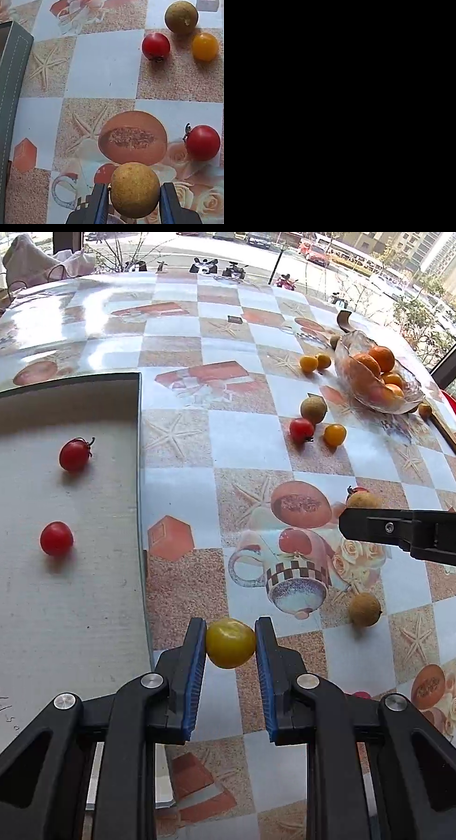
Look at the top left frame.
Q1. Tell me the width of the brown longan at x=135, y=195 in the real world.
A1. 0.024 m

